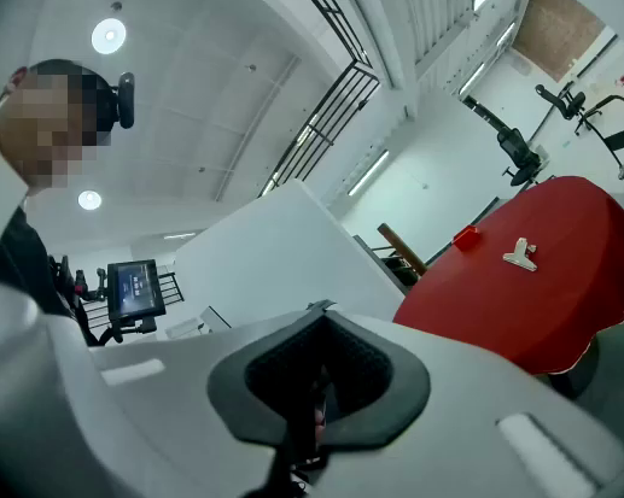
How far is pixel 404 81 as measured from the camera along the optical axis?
1685 millimetres

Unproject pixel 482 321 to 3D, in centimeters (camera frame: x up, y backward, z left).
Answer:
(-21.6, -37.3, -45.4)

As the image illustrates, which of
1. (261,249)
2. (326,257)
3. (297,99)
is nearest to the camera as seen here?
(326,257)

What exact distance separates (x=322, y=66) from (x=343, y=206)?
3971 millimetres

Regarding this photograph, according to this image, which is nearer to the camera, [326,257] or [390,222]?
[326,257]

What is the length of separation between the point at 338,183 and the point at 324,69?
11.904ft

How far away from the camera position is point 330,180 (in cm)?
322.7

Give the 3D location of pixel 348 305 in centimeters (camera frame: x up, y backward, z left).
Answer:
(-48.7, -152.7, -30.1)

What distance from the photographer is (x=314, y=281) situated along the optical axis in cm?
168.1

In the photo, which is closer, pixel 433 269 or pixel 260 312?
pixel 433 269

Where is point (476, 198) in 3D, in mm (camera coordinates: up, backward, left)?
(909, -2731, -3258)

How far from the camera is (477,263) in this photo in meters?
0.602

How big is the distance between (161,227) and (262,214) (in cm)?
491.9

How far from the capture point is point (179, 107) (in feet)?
10.228

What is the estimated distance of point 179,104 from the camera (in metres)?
3.035

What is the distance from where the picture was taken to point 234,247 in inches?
91.82

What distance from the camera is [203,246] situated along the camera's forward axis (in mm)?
2909

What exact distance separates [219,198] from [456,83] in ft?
28.173

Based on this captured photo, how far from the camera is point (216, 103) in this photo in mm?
3533

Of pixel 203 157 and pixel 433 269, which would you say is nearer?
pixel 433 269

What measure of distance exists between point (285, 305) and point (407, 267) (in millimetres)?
1921

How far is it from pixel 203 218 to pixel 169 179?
176.1 cm

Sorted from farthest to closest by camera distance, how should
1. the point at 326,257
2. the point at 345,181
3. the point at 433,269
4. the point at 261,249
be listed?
1. the point at 345,181
2. the point at 261,249
3. the point at 326,257
4. the point at 433,269
